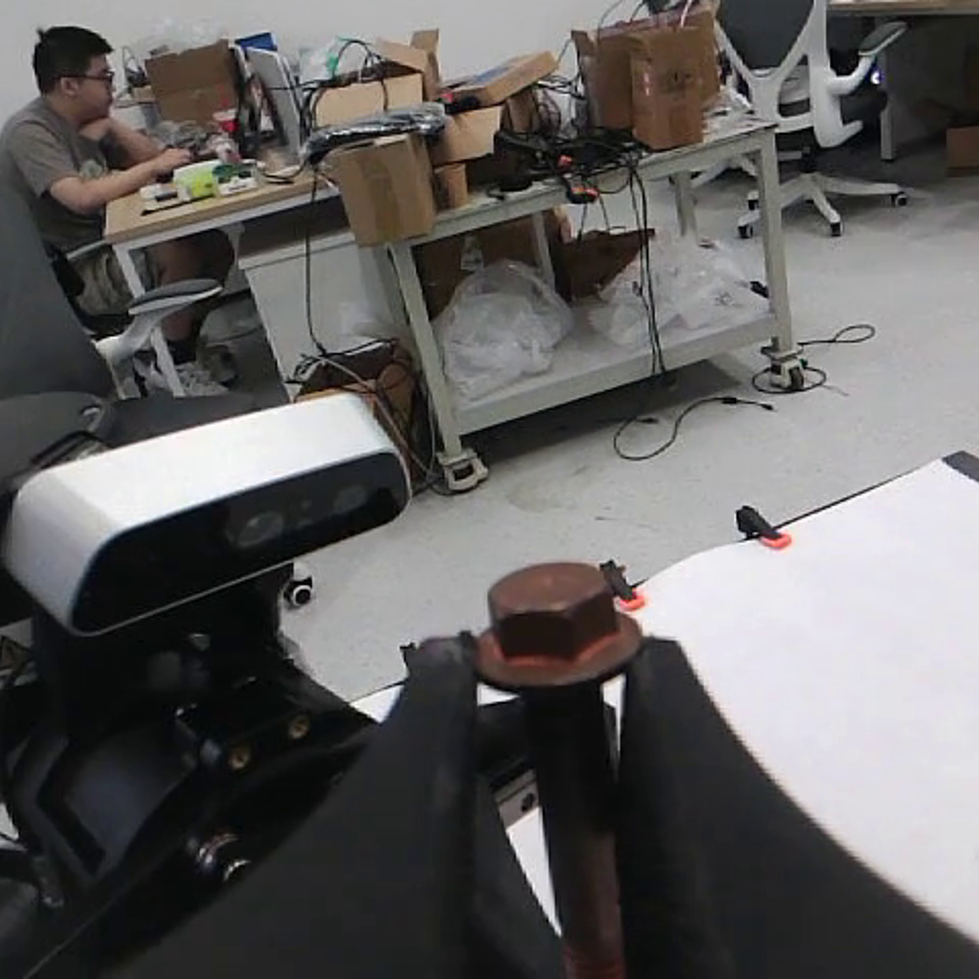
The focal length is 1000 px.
How wide should I open the fingers to get around the cardboard box at pixel (382, 178), in cm? Just the number.
=> 20
Depth of the cardboard box at pixel (382, 178) from the viewer, in cm? Just the number.
=> 210
camera to the sleeve at pixel (41, 158) distance pls
Answer in cm. Just the number.
=> 281
